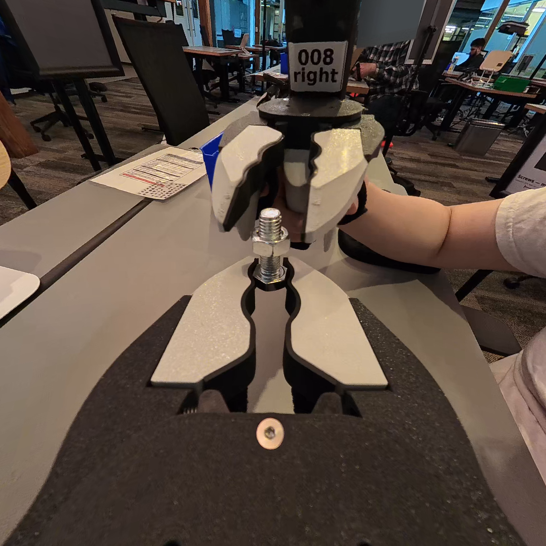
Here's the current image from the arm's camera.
In this image, which is closer: the surface at 52,90 or the grey table at pixel 124,266?
(A) the surface at 52,90
(B) the grey table at pixel 124,266
Answer: B
How much distance separates the camera from the surface at 501,209?
(A) 0.2 feet
(B) 0.9 feet
(C) 1.9 feet
(D) 0.5 feet
Answer: B
From where the camera sits, does the surface at 96,429 lie nearer than the surface at 35,137?
(A) Yes
(B) No
Answer: A
So how far away from us is the surface at 182,11 in this picture?
(A) 5.4 feet
(B) 16.3 feet
(C) 9.4 feet
Answer: B
For this image, determine the depth of the surface at 12,311.
(A) 0.9 feet
(B) 1.9 feet
Answer: A
please estimate depth for the surface at 201,79
(A) 25.6 feet
(B) 53.1 feet
(C) 12.3 feet
Answer: C
How far apart, point to point, are the grey table at pixel 124,266 and the surface at 182,11?
(A) 13.0 feet
(B) 24.7 feet
Answer: B
